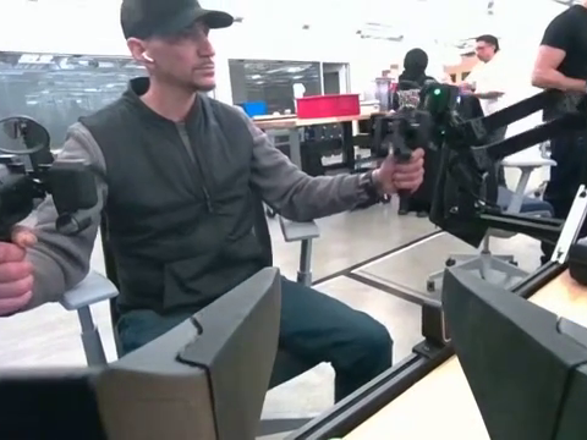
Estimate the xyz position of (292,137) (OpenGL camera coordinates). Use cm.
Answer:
(0.3, 79.0, -382.4)

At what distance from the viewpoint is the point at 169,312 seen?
2.706ft

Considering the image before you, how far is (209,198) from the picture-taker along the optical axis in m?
0.811

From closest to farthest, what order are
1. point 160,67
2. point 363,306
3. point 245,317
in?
point 245,317, point 160,67, point 363,306

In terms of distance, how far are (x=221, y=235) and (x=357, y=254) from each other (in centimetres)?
230.3

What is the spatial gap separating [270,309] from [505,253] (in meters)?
2.679

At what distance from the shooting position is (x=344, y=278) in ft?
8.704

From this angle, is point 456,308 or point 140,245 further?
point 140,245

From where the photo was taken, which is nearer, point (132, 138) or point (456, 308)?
point (456, 308)

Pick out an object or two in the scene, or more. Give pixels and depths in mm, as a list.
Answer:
- seated person [173, 209]: 780 mm

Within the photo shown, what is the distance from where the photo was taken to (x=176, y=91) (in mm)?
753

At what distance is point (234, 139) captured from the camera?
33.30 inches

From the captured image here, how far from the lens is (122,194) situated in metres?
0.744

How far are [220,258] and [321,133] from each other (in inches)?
127.87

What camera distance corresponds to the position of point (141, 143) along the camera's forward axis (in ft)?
2.464

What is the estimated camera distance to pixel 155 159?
2.488 feet

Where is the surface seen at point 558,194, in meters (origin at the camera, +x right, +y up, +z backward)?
(1.346, 0.127, -1.896)

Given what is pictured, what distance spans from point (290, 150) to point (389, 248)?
1.379m
